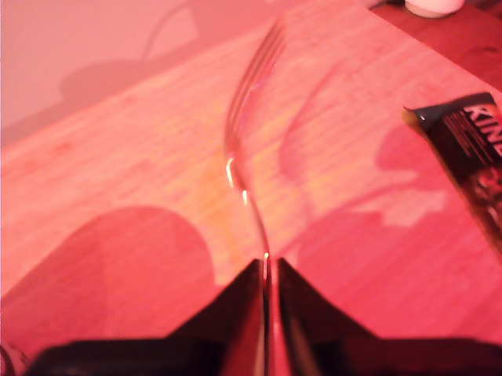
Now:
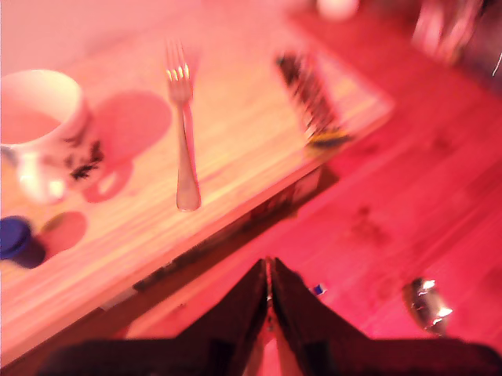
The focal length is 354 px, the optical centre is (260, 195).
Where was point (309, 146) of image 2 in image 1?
out of view
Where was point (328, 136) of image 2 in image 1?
out of view
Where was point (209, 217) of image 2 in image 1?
out of view
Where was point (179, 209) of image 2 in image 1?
out of view
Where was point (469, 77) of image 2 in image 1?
out of view
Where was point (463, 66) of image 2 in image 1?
out of view
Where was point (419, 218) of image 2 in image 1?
out of view
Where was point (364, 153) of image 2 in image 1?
out of view
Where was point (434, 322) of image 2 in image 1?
out of view
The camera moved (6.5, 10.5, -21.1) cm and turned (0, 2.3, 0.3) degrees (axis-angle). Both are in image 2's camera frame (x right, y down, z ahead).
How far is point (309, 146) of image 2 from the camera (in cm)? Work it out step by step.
Same point in image 1: out of view, so can't triangulate
Depth ≈ 36.0 cm
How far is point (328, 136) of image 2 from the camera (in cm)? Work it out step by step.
Same point in image 1: out of view, so can't triangulate
Depth ≈ 35.5 cm
